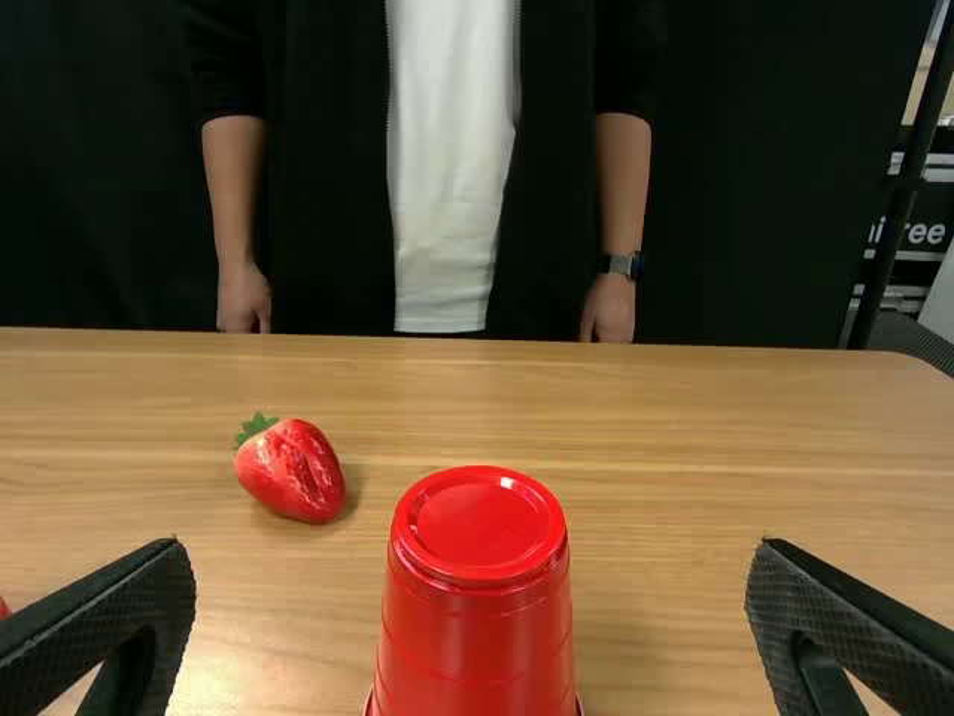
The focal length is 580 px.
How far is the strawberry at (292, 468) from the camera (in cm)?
37.1
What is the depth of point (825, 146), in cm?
76.1
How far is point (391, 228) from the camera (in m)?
0.642
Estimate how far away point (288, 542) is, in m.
0.357
